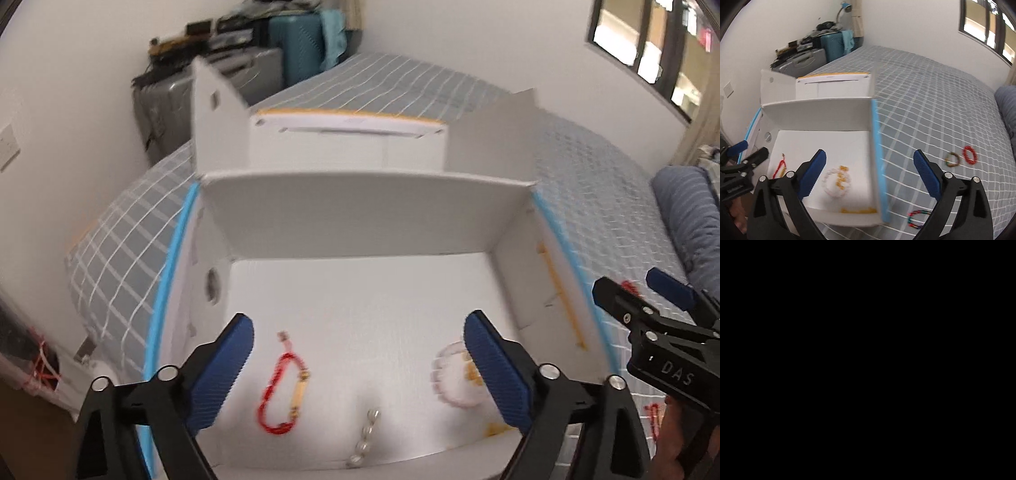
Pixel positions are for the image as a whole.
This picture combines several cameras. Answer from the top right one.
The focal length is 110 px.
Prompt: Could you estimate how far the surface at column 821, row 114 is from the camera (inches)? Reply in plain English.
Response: The distance from the camera to the surface at column 821, row 114 is 10.4 in.

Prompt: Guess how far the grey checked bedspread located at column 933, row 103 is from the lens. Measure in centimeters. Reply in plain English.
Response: In this image, the depth of the grey checked bedspread located at column 933, row 103 is roughly 47.2 cm.

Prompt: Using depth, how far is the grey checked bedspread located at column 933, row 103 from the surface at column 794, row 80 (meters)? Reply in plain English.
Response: The direct distance between the grey checked bedspread located at column 933, row 103 and the surface at column 794, row 80 works out to 0.646 m.

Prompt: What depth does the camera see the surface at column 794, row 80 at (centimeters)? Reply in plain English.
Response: Along the camera's viewing axis, the surface at column 794, row 80 is 40.8 cm out.

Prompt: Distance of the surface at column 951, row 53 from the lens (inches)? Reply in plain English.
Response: From the lens, the surface at column 951, row 53 is about 28.4 in away.

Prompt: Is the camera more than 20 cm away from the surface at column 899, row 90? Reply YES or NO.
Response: YES

